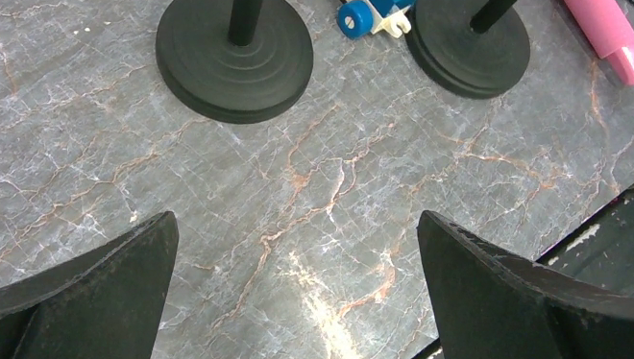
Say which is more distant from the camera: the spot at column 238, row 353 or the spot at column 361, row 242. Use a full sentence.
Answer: From the camera's viewpoint, the farther of the spot at column 238, row 353 and the spot at column 361, row 242 is the spot at column 361, row 242.
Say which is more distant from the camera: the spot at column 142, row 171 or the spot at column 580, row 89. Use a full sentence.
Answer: From the camera's viewpoint, the farther of the spot at column 142, row 171 and the spot at column 580, row 89 is the spot at column 580, row 89.
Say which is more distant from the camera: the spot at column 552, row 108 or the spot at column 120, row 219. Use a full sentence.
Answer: From the camera's viewpoint, the farther of the spot at column 552, row 108 and the spot at column 120, row 219 is the spot at column 552, row 108.
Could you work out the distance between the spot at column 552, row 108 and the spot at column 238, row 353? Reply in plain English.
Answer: Straight-line distance, the spot at column 552, row 108 to the spot at column 238, row 353: 33 centimetres.
